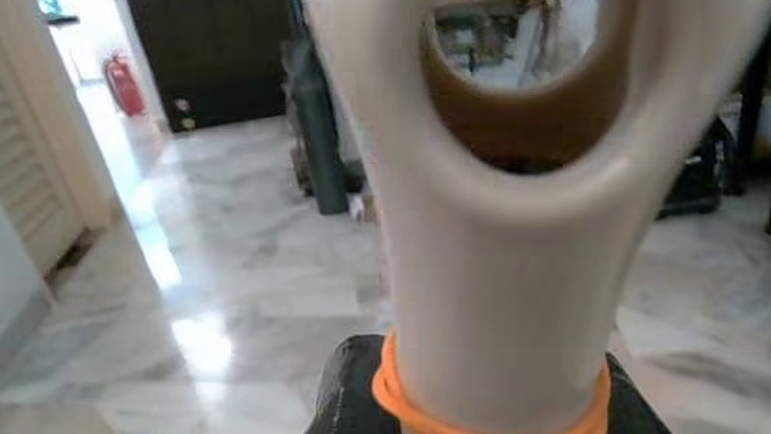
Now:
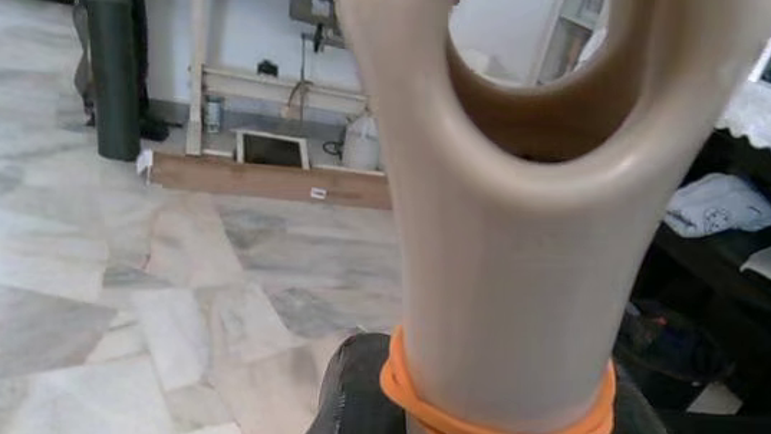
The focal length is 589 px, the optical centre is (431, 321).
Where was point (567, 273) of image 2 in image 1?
moved
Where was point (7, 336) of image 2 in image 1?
[310, 349]
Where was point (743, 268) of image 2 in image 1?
out of view
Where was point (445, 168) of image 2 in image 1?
moved
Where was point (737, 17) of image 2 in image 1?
on the gripper
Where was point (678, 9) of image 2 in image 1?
on the gripper
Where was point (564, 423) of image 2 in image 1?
on the gripper
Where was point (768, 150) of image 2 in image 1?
out of view
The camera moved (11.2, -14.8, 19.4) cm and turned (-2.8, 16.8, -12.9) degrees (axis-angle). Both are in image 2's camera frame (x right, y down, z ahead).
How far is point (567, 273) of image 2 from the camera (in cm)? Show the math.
In image 1: it moved, so can't triangulate
Depth by eye ≈ 6.6 cm
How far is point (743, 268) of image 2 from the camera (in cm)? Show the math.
In image 1: out of view, so can't triangulate
Depth by eye ≈ 118.6 cm
